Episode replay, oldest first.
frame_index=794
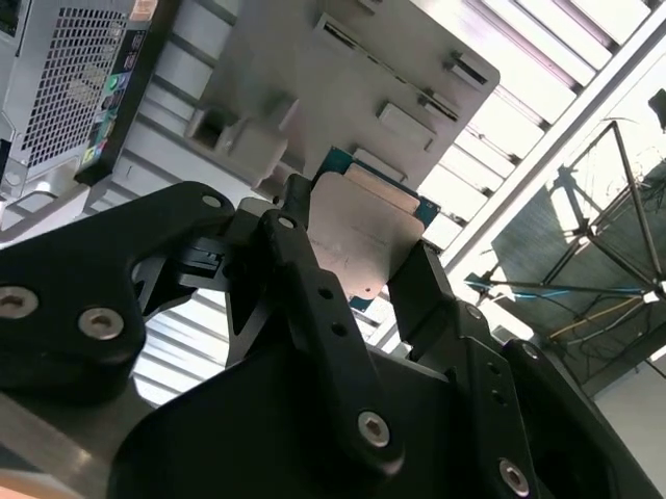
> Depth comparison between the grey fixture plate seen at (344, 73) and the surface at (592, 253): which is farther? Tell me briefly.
I'd go with the surface at (592, 253).
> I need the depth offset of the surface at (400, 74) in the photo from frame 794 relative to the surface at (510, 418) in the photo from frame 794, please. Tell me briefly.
About 278 mm further away.
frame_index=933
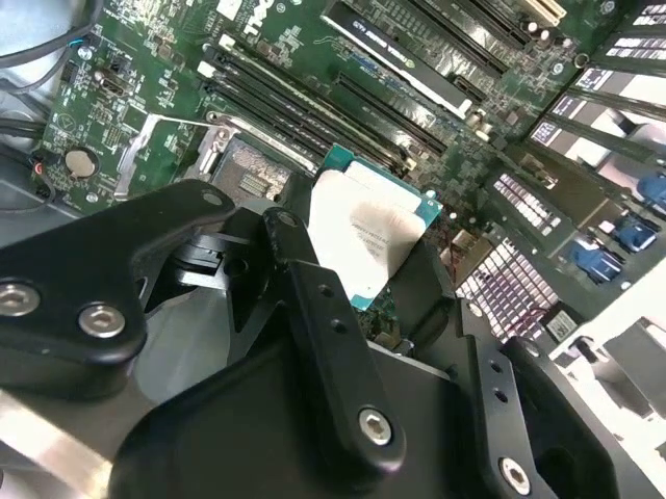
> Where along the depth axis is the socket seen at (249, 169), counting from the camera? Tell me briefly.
Depth: 299 mm.
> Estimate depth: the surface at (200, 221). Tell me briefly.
Roughly 95 mm from the viewpoint.
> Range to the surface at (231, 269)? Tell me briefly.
The depth is 108 mm.
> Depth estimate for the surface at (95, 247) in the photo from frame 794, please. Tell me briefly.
Roughly 73 mm from the viewpoint.
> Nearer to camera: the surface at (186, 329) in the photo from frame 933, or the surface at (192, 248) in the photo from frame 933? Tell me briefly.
The closer one is the surface at (192, 248) in the photo from frame 933.
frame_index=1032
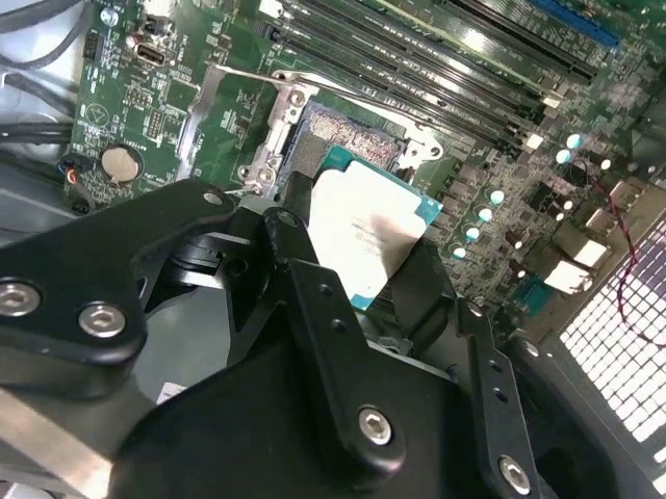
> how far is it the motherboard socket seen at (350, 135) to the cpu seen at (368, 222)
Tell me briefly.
Roughly 100 mm.
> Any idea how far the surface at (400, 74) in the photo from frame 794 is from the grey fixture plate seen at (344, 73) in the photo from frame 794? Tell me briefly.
The distance is about 49 mm.
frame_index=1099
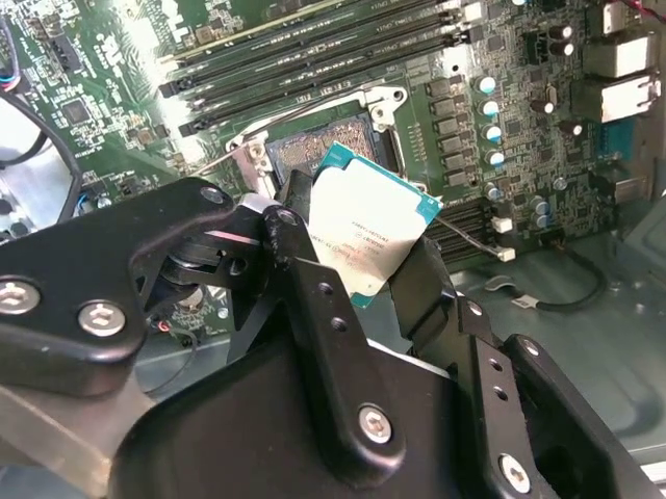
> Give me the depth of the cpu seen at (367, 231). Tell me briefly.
The depth is 146 mm.
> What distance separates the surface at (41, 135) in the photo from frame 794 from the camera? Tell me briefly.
Estimated at 266 mm.
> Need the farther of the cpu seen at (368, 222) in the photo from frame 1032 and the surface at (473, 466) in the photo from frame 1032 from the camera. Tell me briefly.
My answer is the cpu seen at (368, 222) in the photo from frame 1032.
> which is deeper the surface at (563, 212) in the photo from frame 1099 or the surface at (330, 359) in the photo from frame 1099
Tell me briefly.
Probably the surface at (563, 212) in the photo from frame 1099.
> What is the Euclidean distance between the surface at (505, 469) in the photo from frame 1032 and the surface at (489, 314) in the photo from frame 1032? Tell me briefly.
That's roughly 240 mm.
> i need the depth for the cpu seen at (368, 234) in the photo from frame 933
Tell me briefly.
It's roughly 146 mm from the lens.
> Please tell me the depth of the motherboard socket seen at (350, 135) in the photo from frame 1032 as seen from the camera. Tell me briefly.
Roughly 229 mm.
